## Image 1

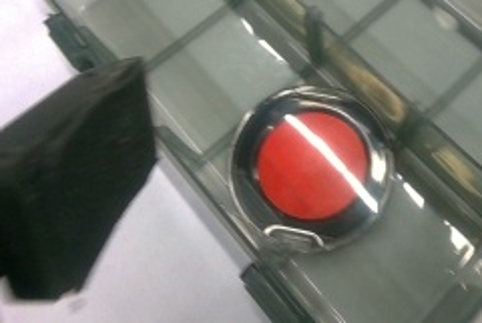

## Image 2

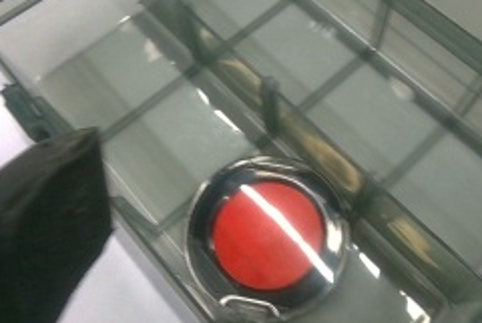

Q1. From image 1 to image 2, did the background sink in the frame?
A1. yes

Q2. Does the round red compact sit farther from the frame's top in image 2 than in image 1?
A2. yes

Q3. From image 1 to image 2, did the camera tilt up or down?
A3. up

